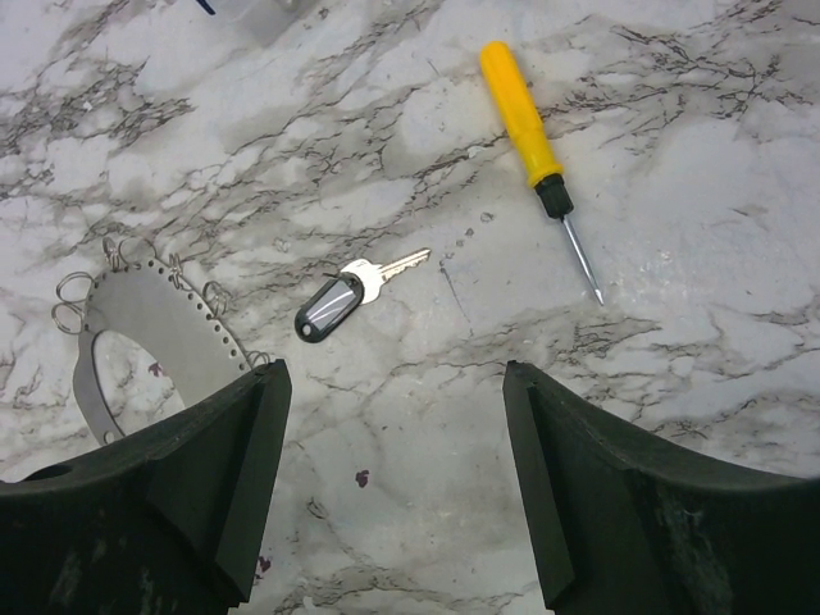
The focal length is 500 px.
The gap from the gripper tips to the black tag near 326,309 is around 0.142 meters.
